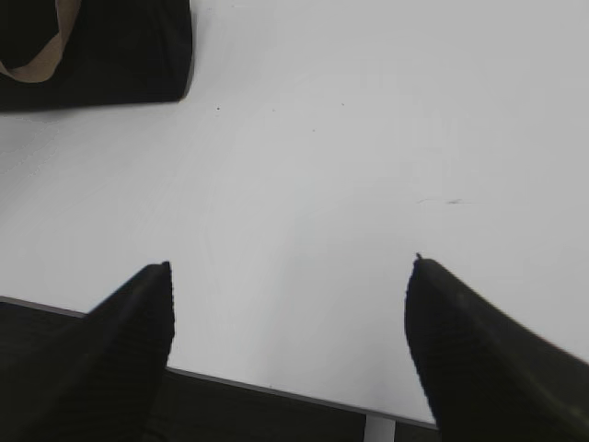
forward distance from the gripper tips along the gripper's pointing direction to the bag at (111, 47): 32.6 cm.
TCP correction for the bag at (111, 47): 15.2 cm to the left; 3.3 cm up.
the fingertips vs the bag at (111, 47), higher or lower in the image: Lower.
